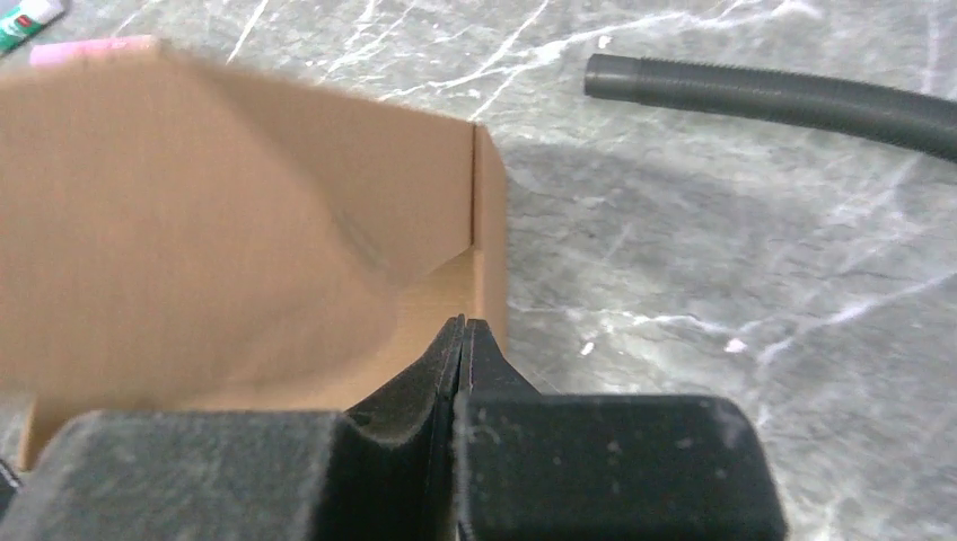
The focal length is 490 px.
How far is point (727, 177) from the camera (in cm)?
26.8
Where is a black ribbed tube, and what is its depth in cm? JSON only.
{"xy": [878, 113], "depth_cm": 23.8}
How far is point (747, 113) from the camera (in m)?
0.26
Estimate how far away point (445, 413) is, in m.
0.08
